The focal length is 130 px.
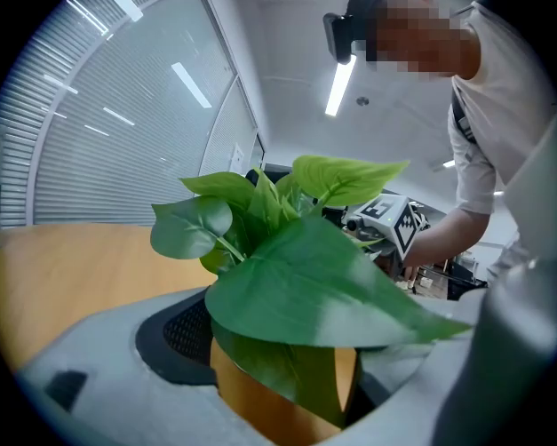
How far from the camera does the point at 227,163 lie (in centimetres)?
154.1

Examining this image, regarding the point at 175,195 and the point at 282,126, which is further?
the point at 282,126

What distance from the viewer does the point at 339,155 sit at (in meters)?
3.007

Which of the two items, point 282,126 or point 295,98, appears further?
point 282,126

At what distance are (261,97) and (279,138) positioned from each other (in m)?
1.253

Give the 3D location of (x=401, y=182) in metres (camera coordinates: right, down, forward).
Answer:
(3.214, -1.059, 2.689)

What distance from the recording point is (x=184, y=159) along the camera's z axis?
2.848 feet

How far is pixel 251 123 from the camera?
1933 millimetres

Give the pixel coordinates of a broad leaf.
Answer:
(306, 289)

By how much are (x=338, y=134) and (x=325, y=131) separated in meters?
0.331

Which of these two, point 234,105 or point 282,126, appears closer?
point 234,105

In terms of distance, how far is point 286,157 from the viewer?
3.161 metres

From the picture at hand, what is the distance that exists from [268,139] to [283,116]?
767 millimetres

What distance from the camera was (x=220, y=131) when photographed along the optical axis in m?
1.213

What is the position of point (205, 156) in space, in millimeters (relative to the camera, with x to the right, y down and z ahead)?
(-691, -625, 1104)

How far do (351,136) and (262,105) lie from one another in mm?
2287

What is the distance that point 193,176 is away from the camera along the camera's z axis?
101.4 centimetres

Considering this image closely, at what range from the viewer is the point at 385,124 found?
213.0cm
